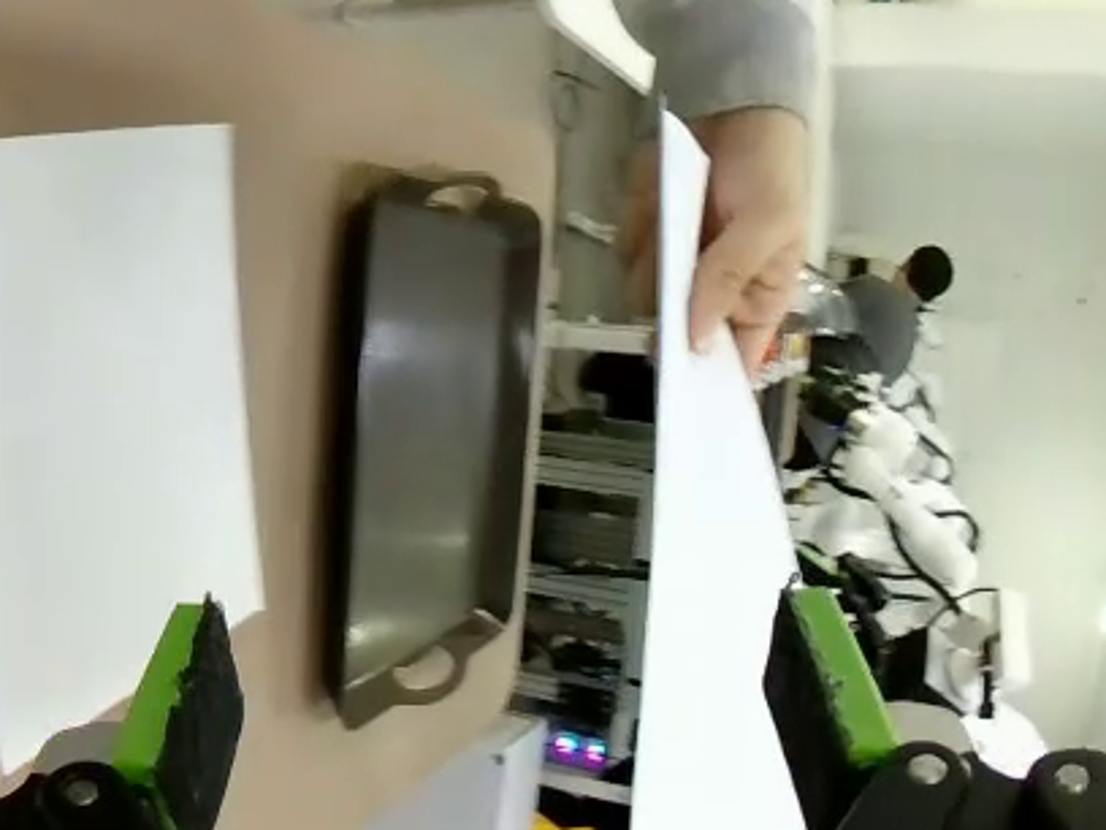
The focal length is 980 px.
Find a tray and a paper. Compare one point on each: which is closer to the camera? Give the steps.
Tray: pixel (440, 253), depth ~ 75.7 cm
Paper: pixel (66, 259), depth ~ 43.1 cm
Depths: 43.1 < 75.7
Closer: paper
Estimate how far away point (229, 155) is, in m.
0.533
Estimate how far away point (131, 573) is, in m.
0.487
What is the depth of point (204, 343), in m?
0.528
